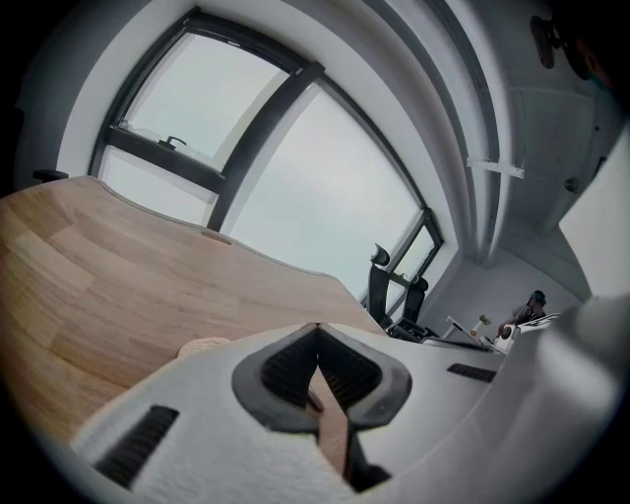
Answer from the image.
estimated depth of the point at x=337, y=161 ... 37 inches
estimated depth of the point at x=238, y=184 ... 27 inches
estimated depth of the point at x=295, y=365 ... 3 inches
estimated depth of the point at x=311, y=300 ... 20 inches
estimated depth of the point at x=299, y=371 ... 3 inches
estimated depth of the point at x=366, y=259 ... 59 inches
